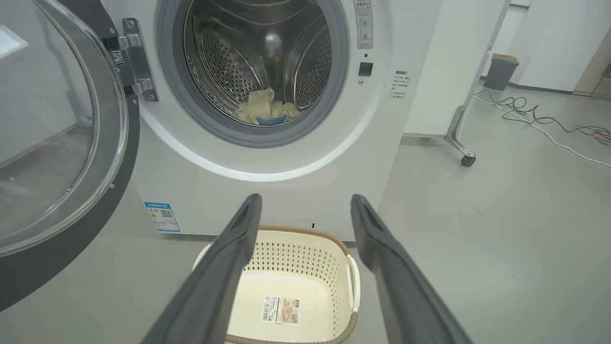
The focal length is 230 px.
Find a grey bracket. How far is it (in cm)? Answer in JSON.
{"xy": [130, 42], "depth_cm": 36.4}
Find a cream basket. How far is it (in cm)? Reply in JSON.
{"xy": [302, 268], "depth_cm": 56.1}
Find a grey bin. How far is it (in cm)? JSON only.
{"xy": [503, 65], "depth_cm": 259.9}
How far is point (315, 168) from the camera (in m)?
0.504
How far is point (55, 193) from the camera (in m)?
0.280
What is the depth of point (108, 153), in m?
0.304
